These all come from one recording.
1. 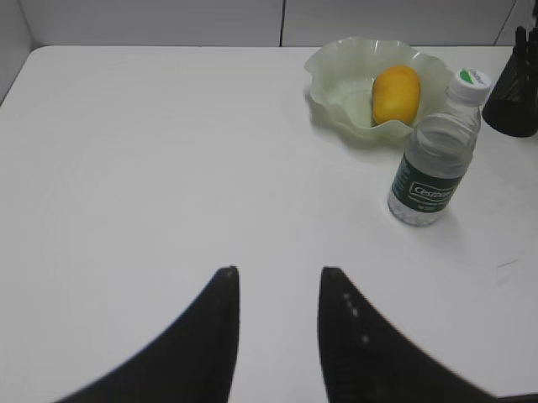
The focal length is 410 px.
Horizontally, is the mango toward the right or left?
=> Right.
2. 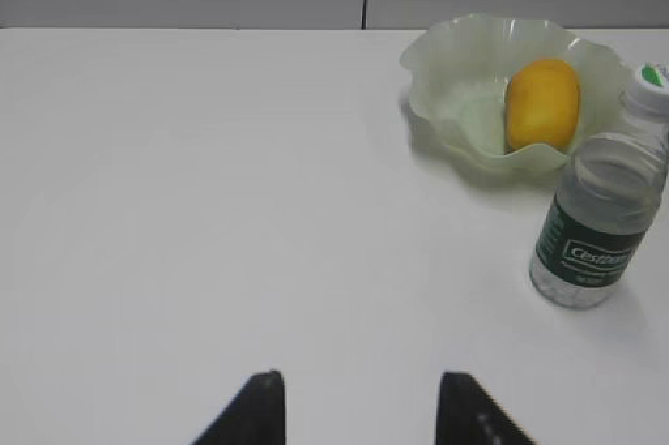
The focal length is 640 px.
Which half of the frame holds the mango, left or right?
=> Right.
